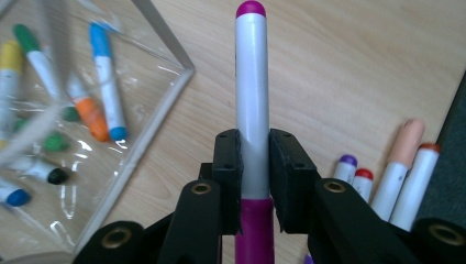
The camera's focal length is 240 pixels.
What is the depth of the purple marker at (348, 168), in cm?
18.7
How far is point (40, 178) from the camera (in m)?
0.210
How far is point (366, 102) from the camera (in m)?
0.227
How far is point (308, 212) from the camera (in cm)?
7.7
